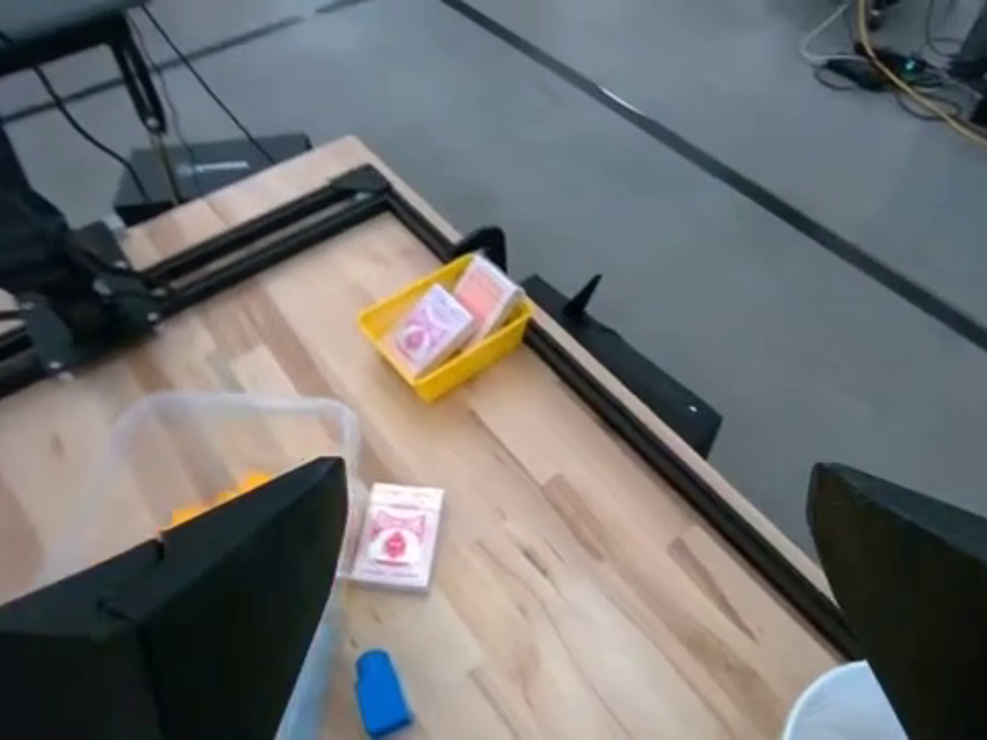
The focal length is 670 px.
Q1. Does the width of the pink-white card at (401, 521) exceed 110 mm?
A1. nope

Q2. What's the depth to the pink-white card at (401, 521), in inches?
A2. 23.5

